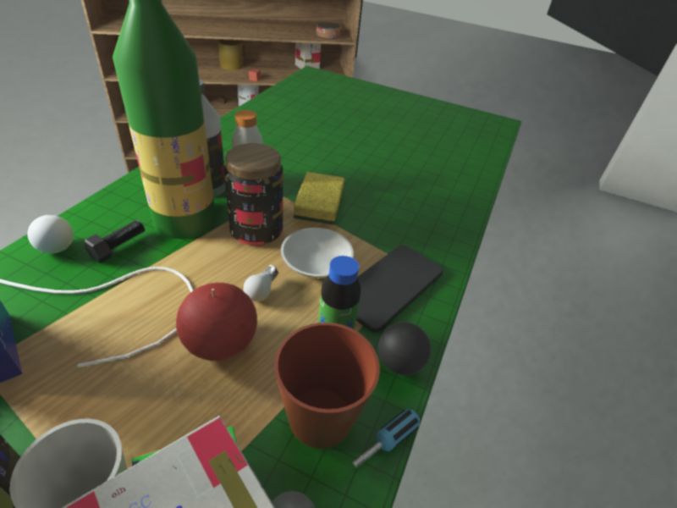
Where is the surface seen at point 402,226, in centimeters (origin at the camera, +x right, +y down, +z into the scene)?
(9.9, -4.3, 68.5)

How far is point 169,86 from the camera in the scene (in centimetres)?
48.2

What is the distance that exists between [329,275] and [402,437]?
17.0 centimetres

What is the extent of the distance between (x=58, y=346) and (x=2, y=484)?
0.164 meters

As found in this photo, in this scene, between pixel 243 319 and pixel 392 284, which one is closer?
pixel 243 319

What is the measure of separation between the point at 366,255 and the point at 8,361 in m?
0.425

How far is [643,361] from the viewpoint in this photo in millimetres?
1351

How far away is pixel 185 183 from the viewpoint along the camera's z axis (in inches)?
22.23

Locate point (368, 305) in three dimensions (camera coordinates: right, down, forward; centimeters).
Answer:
(3.7, 6.3, 54.6)

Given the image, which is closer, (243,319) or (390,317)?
(243,319)

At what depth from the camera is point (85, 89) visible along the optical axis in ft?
7.933

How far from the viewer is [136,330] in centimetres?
49.8

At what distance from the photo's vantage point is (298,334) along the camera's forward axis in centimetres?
40.3

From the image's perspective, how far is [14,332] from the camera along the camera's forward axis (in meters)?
0.483

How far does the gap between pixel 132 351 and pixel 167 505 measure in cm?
28.4

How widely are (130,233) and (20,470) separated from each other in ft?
1.140

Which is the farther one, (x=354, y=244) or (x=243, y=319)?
(x=354, y=244)

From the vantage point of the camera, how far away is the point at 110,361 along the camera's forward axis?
0.465 m

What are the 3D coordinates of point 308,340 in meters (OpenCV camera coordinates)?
(-0.028, 0.082, 0.416)

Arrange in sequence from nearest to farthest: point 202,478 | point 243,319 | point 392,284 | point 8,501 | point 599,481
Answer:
point 202,478 → point 8,501 → point 243,319 → point 392,284 → point 599,481

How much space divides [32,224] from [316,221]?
36.9cm

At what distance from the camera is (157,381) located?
0.454m

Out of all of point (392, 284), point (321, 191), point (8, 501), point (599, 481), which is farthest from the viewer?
point (599, 481)
